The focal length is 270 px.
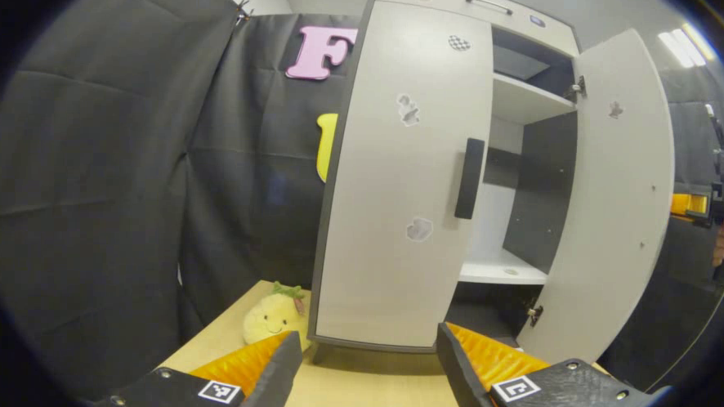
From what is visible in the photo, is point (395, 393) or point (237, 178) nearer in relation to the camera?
point (395, 393)

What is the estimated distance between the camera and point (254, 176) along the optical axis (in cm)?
108.0

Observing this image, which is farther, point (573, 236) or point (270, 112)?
point (270, 112)

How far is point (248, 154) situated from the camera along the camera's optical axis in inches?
41.77

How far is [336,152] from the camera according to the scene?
46.5 centimetres

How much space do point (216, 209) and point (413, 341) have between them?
1038 millimetres

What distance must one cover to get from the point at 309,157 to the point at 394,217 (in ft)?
2.32

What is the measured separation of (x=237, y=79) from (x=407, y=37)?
0.93 meters

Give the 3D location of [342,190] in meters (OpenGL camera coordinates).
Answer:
(-0.035, 0.026, -0.476)

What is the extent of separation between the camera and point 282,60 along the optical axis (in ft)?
3.36

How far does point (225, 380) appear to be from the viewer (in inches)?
3.11

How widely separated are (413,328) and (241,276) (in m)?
0.95

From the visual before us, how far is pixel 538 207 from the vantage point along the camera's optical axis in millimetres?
633

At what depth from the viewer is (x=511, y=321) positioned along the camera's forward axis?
2.011ft

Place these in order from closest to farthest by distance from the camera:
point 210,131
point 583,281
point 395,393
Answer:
1. point 583,281
2. point 395,393
3. point 210,131

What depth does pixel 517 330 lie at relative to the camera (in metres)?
0.56

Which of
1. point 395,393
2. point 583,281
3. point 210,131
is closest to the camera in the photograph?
point 583,281

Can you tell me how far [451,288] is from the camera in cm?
51.1

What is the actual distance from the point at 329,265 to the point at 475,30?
65.6 centimetres

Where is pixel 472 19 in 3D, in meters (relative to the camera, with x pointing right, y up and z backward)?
(0.249, 0.474, -0.410)

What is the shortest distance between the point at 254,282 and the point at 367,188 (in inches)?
39.48

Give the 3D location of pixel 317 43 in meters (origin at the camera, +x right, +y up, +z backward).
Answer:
(-0.220, 0.879, -1.036)
